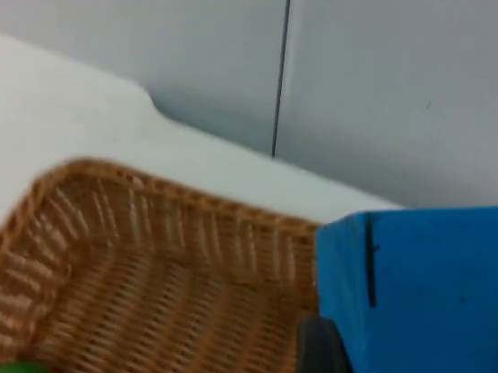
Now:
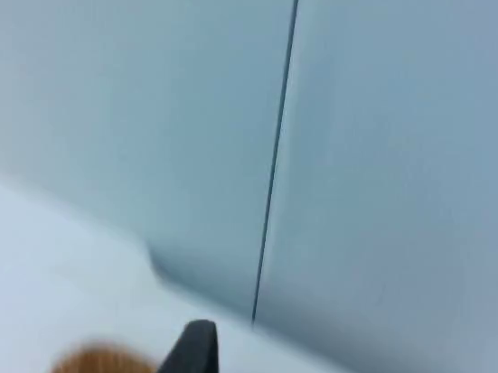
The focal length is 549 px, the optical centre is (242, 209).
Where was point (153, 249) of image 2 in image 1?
[154, 83]
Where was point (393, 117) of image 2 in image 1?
out of view
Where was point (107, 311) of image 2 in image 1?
[104, 150]
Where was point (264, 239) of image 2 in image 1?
[286, 51]
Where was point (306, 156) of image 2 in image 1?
out of view
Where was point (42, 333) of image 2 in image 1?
[30, 174]
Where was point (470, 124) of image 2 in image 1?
out of view
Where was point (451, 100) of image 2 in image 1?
out of view
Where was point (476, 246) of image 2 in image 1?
out of view
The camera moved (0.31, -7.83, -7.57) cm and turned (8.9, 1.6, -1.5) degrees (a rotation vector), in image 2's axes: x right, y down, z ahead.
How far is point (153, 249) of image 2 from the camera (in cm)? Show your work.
In image 1: (154, 83)
Lens distortion: small
Corrected for the turn = (154, 83) rotated by (-8.9, -1.6, 1.5) degrees = (143, 168)
Disparity in y = 168 - 249 = -81 px
Pixels from centre = 168 - 209 = -41 px
Depth = (focal length · move down - pixels from centre · move ahead) / disparity = (549 · (-7.83) - (-41) · (-7.57)) / (-81) = (-4298.67 - 310.37) / (-81) = -4609.04 / (-81) = 56.9 cm
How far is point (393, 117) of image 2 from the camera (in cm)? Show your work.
In image 1: out of view, so can't triangulate
Depth by eye ≈ 35.0 cm
